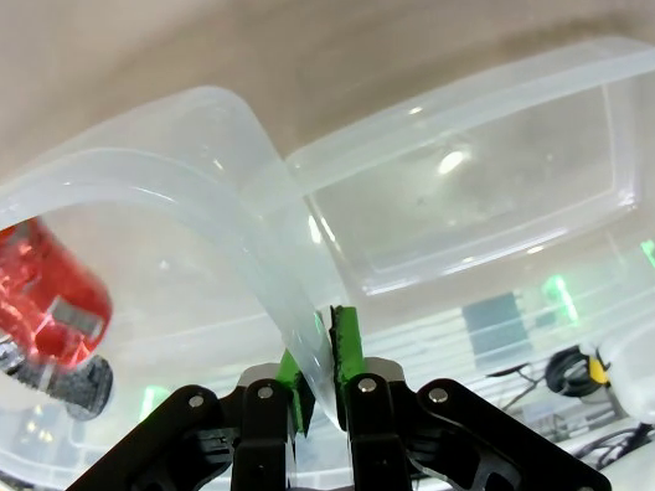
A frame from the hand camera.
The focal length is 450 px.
**Question:** am i right that the surface at (330, 46) is further from camera than the surface at (496, 252)
Format: JSON
**Answer:** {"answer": false}

**Question:** Estimate the camera's range to the surface at (49, 26). I need it in inches. Format: JSON
**Answer:** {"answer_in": 10.1}

**Question:** Depth of the surface at (271, 16) from the viewer in inches? Format: JSON
**Answer:** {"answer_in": 10.4}

**Question:** Please tell me the depth of the surface at (638, 393) as seen from the camera. I need it in inches. Format: JSON
**Answer:** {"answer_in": 15.3}

**Question:** Say the depth of the surface at (3, 67). I need it in inches. Format: JSON
**Answer:** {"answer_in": 10.7}

**Question:** How far off is the surface at (232, 56) from whoever took this picture in inches? Format: JSON
**Answer:** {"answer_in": 11.1}

